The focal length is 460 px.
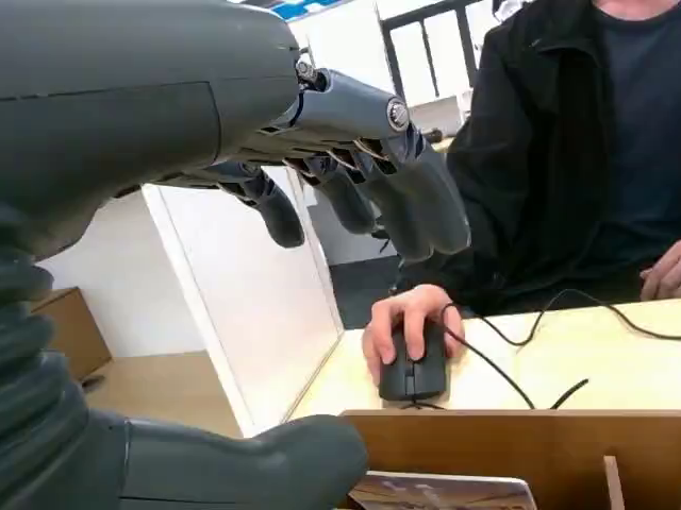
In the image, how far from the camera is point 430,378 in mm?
385

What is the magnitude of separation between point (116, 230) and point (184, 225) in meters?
0.293

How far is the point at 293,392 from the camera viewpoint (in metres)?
0.456

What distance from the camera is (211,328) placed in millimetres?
370

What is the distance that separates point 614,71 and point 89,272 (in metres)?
0.713

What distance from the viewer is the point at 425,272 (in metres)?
0.566

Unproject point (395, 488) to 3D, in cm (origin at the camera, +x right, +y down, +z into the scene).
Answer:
(1.5, 6.2, 11.9)

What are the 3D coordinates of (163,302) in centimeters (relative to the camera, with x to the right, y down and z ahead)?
(-23.0, 6.2, 61.0)

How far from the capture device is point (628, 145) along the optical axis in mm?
544

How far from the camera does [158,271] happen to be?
59.6 cm

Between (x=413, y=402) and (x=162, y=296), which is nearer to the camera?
(x=413, y=402)

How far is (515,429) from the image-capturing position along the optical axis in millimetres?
139

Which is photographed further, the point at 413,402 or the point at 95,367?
the point at 95,367

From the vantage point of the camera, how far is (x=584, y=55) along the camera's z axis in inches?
20.37

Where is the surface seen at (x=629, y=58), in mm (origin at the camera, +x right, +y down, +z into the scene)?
(341, -232, 512)

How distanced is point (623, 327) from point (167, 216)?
392 millimetres

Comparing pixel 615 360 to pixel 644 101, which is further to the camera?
pixel 644 101

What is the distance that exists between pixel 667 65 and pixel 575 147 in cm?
13.1

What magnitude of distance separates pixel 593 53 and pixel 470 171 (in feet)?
0.662

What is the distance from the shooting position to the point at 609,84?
1.730ft

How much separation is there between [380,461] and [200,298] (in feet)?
0.778
